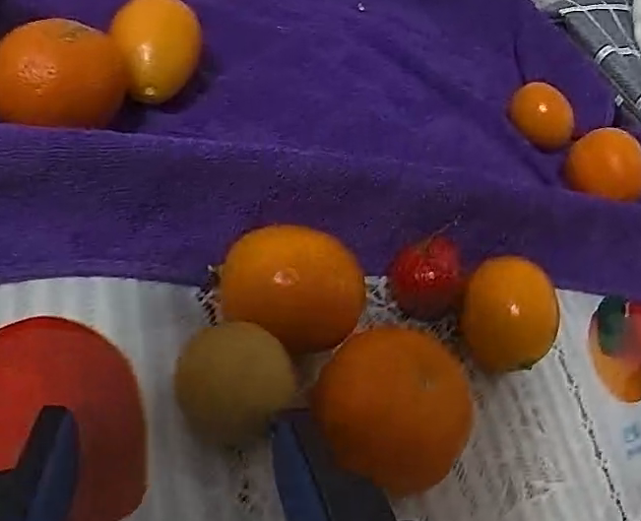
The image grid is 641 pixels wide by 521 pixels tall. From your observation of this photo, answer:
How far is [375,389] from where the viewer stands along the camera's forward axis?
128mm

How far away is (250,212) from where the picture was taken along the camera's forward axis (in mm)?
148

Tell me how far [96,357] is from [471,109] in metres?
0.210

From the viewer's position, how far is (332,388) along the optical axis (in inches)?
5.16

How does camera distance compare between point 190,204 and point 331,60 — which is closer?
point 190,204

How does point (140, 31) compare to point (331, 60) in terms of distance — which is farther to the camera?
point (331, 60)

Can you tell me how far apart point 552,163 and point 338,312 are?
0.594 feet

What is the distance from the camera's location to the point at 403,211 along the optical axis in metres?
0.168

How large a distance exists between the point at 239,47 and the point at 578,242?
150 mm

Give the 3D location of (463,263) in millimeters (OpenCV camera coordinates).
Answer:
(46, 1, 189)

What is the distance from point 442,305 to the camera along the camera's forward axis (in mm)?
175

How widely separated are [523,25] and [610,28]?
0.112m

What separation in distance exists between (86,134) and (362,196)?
7.2cm

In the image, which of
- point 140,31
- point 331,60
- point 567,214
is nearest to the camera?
point 140,31

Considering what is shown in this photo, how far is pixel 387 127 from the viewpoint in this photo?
0.774 ft

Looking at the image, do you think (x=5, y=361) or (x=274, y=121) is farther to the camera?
(x=274, y=121)

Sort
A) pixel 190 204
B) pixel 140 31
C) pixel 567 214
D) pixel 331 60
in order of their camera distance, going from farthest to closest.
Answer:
pixel 331 60
pixel 567 214
pixel 140 31
pixel 190 204

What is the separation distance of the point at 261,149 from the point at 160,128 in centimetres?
5.5

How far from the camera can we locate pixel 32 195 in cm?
12.3

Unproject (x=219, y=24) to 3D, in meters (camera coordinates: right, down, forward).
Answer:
(-0.039, -0.100, 0.239)

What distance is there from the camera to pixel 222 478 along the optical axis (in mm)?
128

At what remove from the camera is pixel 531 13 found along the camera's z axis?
0.350m

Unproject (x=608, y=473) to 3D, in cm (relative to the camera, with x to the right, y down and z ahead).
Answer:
(10.0, 6.8, 17.8)
